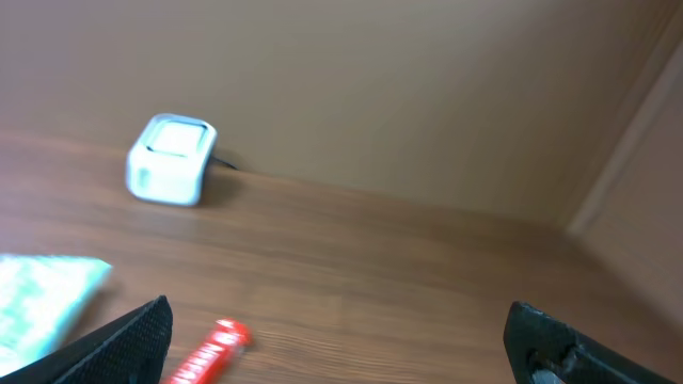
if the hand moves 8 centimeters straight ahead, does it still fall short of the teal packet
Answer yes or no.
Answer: yes
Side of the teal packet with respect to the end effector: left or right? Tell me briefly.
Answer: To center on the teal packet, the arm must translate left.
